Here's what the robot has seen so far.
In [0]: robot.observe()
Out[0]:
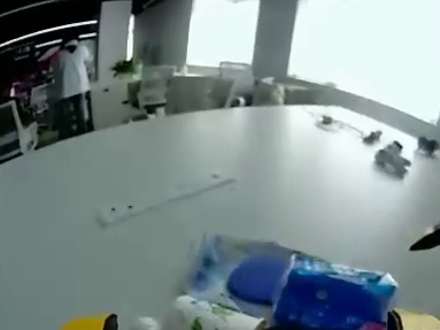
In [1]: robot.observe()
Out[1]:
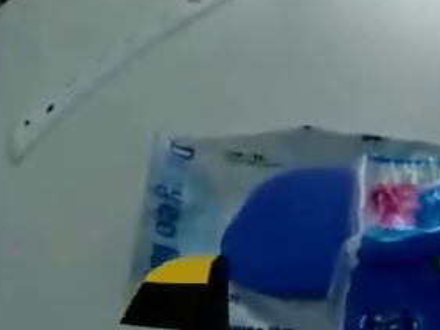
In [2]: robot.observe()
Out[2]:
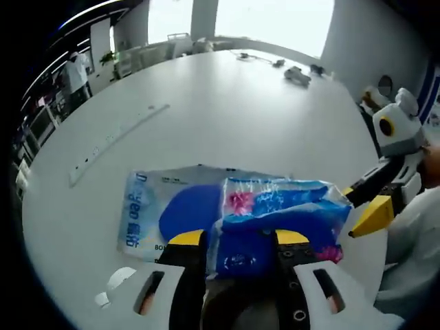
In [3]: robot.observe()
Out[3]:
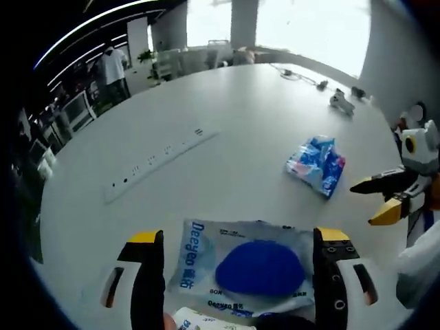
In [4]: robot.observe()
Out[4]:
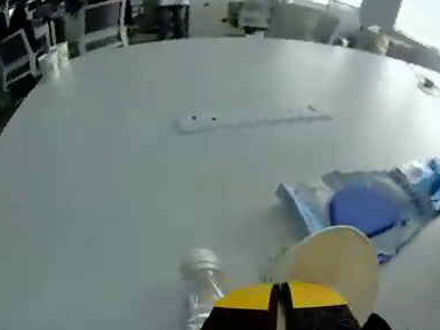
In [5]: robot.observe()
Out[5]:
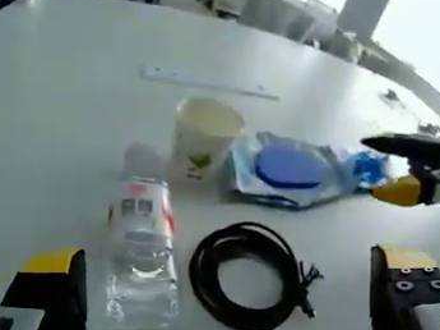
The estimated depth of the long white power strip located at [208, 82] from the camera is 50.9 cm.
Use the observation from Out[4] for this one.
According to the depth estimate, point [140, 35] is 245.3 cm from the camera.
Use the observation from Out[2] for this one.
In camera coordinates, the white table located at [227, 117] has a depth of 28.3 cm.
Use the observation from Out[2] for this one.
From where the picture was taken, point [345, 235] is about 15.2 cm away.
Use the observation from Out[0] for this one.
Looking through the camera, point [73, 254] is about 30.5 cm away.
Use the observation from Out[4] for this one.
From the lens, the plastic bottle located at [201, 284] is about 16.7 cm away.
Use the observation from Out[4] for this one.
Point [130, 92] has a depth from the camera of 47.6 cm.
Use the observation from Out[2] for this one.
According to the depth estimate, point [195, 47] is 143.0 cm from the camera.
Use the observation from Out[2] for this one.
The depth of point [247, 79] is 45.5 cm.
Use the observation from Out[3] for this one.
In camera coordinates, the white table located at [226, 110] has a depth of 39.6 cm.
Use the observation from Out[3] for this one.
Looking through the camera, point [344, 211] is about 20.0 cm away.
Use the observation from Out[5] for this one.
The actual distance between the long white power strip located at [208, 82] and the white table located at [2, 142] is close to 38.0 cm.
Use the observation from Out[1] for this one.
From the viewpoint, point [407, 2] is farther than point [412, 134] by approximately 8.0 cm.
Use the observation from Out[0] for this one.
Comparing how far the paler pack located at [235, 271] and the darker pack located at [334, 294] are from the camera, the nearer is the darker pack.
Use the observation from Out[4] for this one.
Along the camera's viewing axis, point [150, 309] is 18.6 cm out.
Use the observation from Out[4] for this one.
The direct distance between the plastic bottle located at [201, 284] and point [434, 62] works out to 258.1 cm.
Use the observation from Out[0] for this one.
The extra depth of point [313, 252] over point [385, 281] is 11.8 cm.
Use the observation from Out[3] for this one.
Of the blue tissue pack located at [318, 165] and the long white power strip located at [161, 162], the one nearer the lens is the blue tissue pack.
